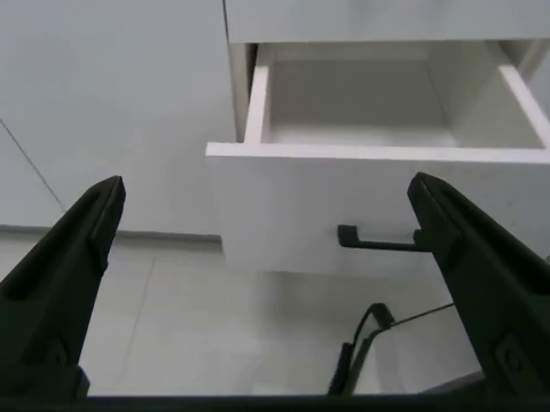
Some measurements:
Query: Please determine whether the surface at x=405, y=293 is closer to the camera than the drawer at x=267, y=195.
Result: No
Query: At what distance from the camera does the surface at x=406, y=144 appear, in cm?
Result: About 59.4 cm
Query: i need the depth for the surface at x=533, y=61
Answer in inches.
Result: About 18.7 in
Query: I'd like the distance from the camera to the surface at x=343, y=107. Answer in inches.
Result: About 25.8 in
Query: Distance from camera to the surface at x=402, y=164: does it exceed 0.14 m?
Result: Yes
